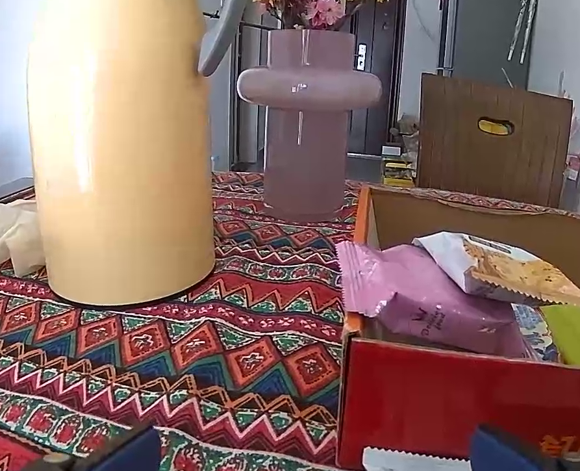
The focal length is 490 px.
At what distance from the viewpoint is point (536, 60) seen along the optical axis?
2.57 m

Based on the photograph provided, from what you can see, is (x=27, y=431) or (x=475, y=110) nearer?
(x=27, y=431)

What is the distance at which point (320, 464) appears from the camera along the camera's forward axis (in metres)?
0.20

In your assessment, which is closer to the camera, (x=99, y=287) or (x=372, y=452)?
(x=372, y=452)

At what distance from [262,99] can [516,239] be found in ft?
0.90

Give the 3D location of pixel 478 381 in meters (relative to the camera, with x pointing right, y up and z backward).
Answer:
(0.071, -0.054, -0.167)

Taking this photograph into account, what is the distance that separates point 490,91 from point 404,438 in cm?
115.2

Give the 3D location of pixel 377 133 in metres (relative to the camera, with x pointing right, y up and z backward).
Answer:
(0.832, 1.002, -4.595)

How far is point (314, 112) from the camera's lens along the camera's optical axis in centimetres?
48.5

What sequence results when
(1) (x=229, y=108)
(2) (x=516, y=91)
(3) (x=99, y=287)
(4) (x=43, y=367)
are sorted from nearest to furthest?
(4) (x=43, y=367) < (3) (x=99, y=287) < (2) (x=516, y=91) < (1) (x=229, y=108)

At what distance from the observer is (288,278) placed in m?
0.38

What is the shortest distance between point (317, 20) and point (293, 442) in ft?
1.20

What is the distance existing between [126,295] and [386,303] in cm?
20.9

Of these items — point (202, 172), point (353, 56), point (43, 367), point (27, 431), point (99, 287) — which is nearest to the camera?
point (27, 431)

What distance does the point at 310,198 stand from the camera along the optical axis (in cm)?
51.9

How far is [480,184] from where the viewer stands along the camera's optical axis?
3.830 feet

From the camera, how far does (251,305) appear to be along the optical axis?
0.34m

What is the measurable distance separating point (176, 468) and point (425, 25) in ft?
15.38

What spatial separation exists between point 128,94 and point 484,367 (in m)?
0.26

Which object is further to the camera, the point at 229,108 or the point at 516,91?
the point at 229,108

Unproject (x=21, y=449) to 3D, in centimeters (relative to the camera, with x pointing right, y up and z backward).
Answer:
(-13.5, -9.9, -19.5)

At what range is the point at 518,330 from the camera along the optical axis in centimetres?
19.2

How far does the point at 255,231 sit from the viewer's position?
1.575ft
